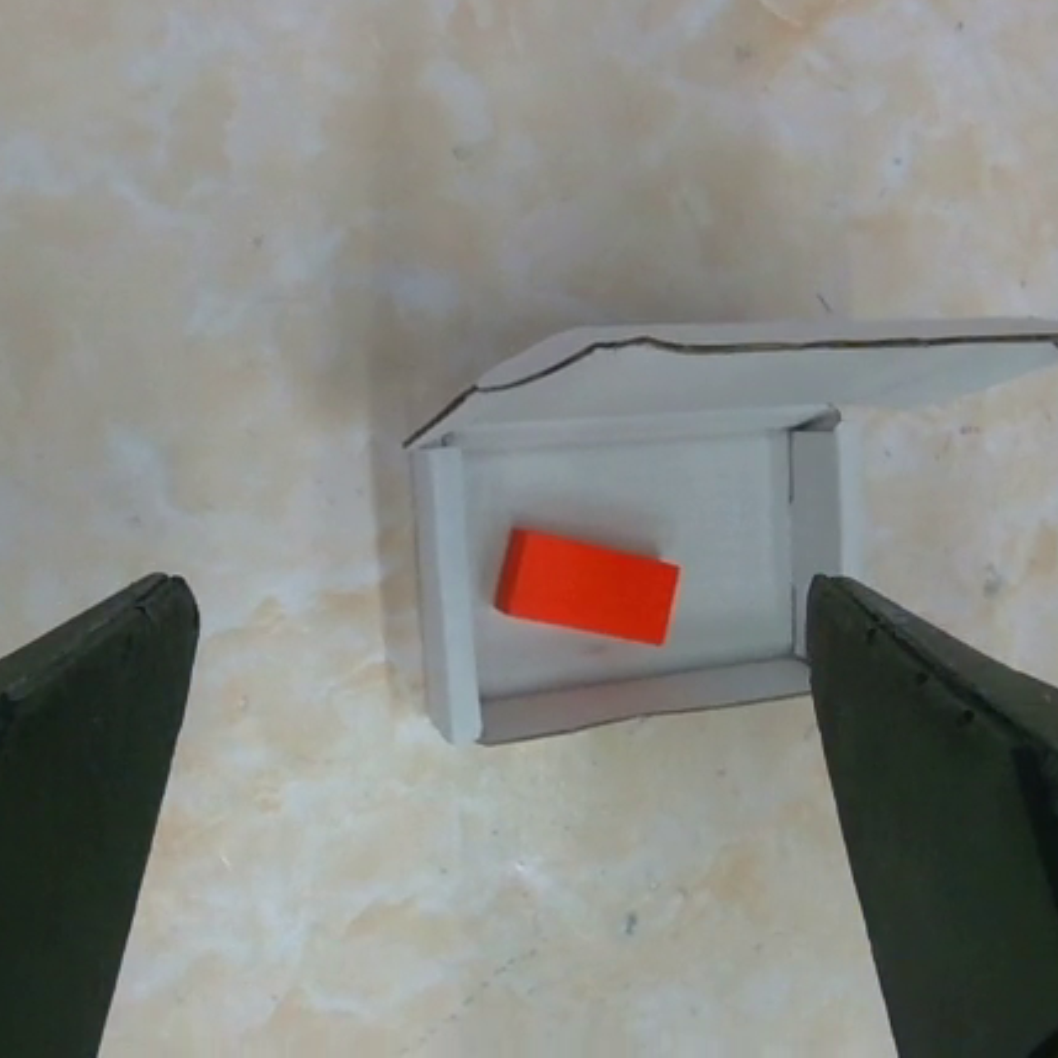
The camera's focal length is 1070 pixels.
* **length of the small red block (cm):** 5
